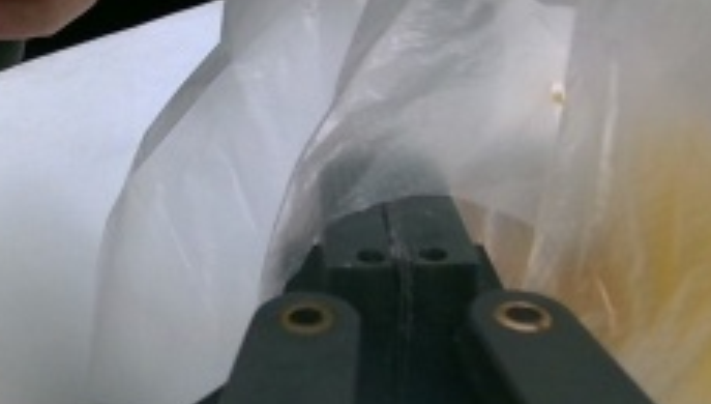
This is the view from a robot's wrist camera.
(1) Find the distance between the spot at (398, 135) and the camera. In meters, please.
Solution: 0.114 m.
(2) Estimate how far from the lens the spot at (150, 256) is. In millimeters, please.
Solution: 303 mm.
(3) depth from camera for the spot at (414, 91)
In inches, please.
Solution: 4.7 in.
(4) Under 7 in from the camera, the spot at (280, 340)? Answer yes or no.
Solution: Yes.
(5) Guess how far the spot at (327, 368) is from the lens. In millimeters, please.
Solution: 64 mm.
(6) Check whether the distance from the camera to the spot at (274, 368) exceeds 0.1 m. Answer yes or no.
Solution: No.
